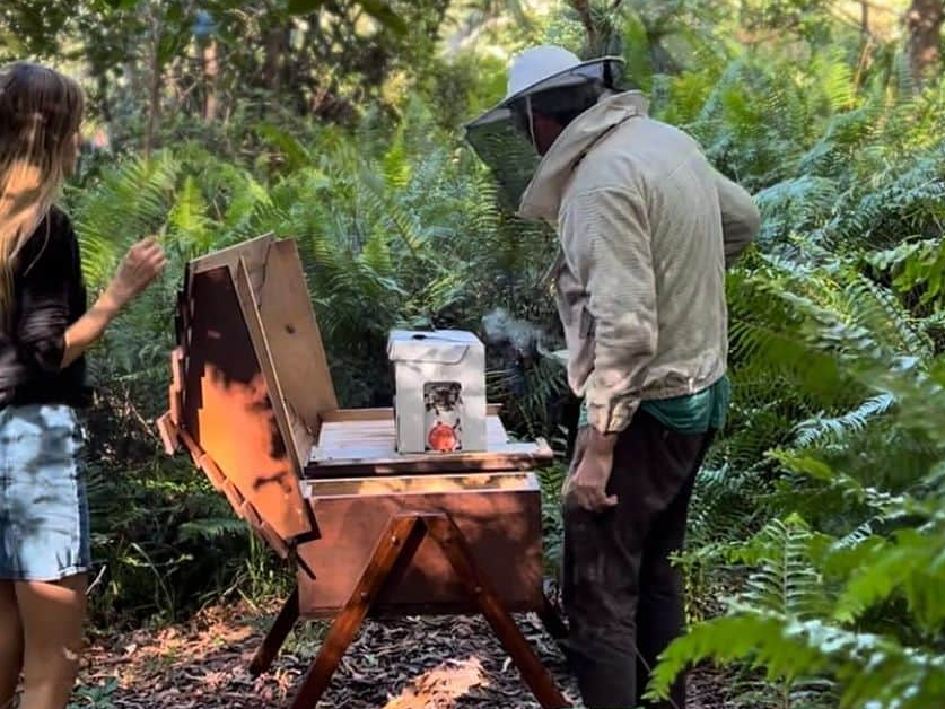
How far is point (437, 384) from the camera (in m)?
3.865
